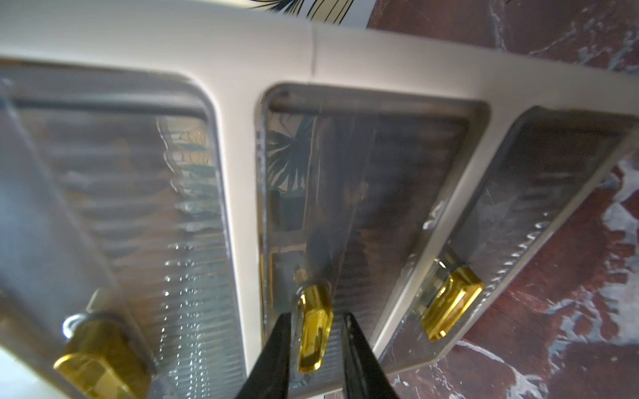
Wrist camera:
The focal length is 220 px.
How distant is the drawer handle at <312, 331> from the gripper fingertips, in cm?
0.8cm
